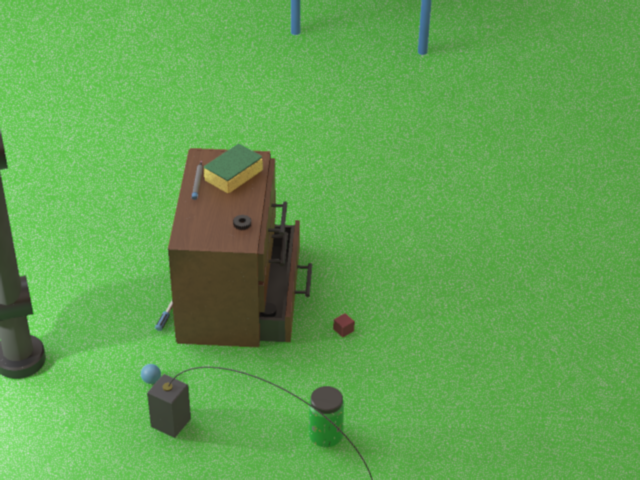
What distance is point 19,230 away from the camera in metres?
3.14

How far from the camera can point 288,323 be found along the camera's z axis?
9.254 feet

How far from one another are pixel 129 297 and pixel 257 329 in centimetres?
34.1

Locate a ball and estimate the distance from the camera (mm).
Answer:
(150, 373), 2746 mm

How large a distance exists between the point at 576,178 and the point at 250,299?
1019 millimetres

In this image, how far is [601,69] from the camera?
3.70 metres

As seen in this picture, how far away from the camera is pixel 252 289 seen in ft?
9.00

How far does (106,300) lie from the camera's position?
2.96m

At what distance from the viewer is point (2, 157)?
227.4 cm

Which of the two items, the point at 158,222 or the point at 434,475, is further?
the point at 158,222

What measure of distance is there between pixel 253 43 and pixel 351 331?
120.3 centimetres

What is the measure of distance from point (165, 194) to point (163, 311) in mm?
417

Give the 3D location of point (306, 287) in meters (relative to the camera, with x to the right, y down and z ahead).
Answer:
(-0.030, 0.107, 2.928)

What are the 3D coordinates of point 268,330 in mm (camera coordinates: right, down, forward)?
(-112, 198, 2841)

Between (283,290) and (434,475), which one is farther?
(283,290)

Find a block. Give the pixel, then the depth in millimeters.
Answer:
(343, 325), 2866 millimeters

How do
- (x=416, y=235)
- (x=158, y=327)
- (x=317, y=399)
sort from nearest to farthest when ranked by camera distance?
(x=317, y=399), (x=158, y=327), (x=416, y=235)

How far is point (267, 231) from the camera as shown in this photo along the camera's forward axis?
278.4cm

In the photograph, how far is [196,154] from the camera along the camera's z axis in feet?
9.59
